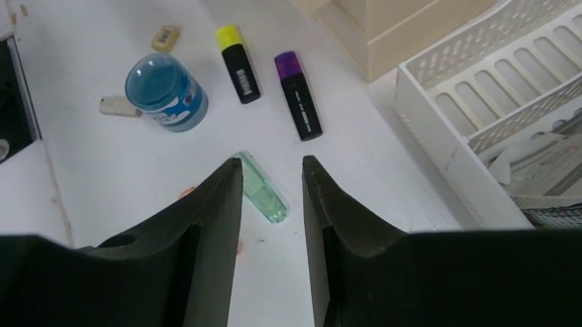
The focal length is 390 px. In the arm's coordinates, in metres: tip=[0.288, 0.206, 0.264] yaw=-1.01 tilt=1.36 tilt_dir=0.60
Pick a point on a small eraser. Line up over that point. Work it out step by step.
Small eraser: at (166, 38)
Where the gripper would land: (329, 254)
Offset right in the picture ≈ -0.189 m
Offset up in the picture ≈ 0.264 m
Picture right, in the arm's axes = (cos(yaw), sin(yaw)) = (cos(-1.01), sin(-1.01)) = (0.532, -0.847)
Picture up, in the arm's axes = (-sin(yaw), cos(yaw)) = (0.847, 0.532)
Move = offset right × picture right + offset up × picture up = -0.189 × (0.532, -0.847) + 0.264 × (0.847, 0.532) = (0.123, 0.301) m
New position = tip + move = (0.288, 0.206) + (0.123, 0.301) = (0.411, 0.507) m
Distance to move = √(0.123² + 0.301²) = 0.325 m
Lined up before the move (within 0.02 m)? 0.325 ≥ 0.02, so no
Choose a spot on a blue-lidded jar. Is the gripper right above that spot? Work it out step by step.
Blue-lidded jar: at (161, 87)
Where the gripper would land: (329, 254)
Offset right in the picture ≈ -0.153 m
Offset up in the picture ≈ 0.155 m
Picture right, in the arm's axes = (cos(yaw), sin(yaw)) = (cos(-1.01), sin(-1.01)) = (0.532, -0.847)
Picture up, in the arm's axes = (-sin(yaw), cos(yaw)) = (0.847, 0.532)
Move = offset right × picture right + offset up × picture up = -0.153 × (0.532, -0.847) + 0.155 × (0.847, 0.532) = (0.050, 0.212) m
New position = tip + move = (0.288, 0.206) + (0.050, 0.212) = (0.338, 0.418) m
Distance to move = √(0.050² + 0.212²) = 0.218 m
Lined up (within 0.02 m)? 0.218 ≥ 0.02, so no
